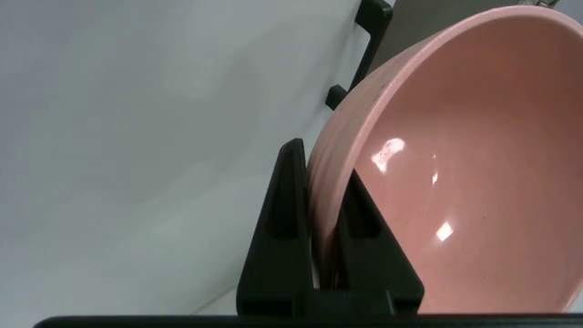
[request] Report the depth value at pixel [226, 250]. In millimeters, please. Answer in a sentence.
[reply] From where the picture was taken, pixel [226, 250] is about 409 mm away.
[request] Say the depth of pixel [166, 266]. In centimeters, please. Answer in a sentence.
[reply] The range from the camera to pixel [166, 266] is 33.4 cm.
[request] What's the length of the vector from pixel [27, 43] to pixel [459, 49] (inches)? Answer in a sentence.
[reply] The actual distance between pixel [27, 43] and pixel [459, 49] is close to 6.3 in.
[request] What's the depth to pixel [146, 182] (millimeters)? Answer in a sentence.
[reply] In camera coordinates, pixel [146, 182] has a depth of 212 mm.
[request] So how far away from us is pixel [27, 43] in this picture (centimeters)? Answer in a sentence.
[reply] Along the camera's viewing axis, pixel [27, 43] is 11.4 cm out.
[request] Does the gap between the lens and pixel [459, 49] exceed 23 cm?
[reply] No
